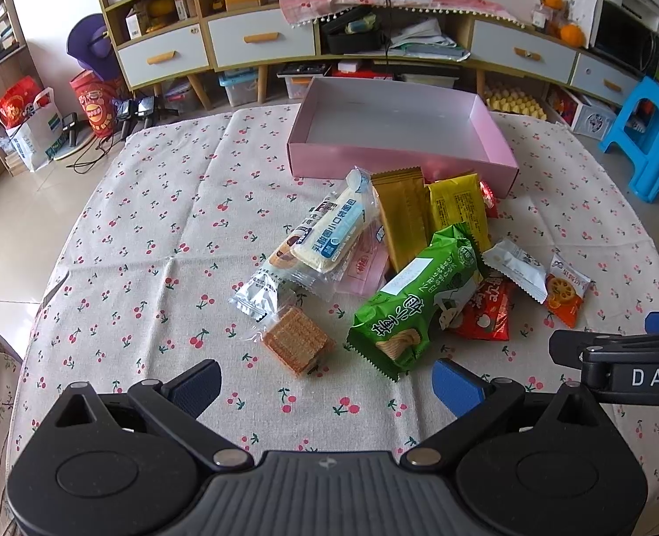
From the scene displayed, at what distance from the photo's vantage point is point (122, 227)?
0.328 m

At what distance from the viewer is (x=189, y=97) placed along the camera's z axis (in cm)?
110.6

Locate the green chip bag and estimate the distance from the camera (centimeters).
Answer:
(417, 303), 19.4 centimeters

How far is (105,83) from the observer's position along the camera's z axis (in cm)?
98.6

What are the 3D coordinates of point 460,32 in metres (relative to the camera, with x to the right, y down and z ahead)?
(0.476, -0.866, 0.898)

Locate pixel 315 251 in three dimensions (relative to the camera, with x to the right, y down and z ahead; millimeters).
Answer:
(-10, -12, 241)

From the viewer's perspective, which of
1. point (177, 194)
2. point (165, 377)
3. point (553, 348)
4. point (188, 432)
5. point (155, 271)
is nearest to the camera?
point (188, 432)

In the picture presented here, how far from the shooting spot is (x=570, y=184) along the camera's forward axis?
13.77 inches

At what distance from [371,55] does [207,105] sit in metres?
0.662

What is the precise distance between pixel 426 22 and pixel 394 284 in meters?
1.145

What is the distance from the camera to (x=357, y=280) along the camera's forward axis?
0.807 feet

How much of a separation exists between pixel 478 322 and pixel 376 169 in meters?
0.185

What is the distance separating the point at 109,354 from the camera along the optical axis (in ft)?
0.773

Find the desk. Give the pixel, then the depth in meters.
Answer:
(144, 232), 0.320 meters

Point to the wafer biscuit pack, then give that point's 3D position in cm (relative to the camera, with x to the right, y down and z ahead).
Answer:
(295,340), at (-2.3, 4.9, 21.6)

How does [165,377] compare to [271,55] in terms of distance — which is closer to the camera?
[165,377]

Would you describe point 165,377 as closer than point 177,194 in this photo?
Yes

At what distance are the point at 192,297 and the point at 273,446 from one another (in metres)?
0.145

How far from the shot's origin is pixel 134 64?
907 mm

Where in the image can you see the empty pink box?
(399, 162)

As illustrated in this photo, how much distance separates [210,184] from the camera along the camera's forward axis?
1.165 ft
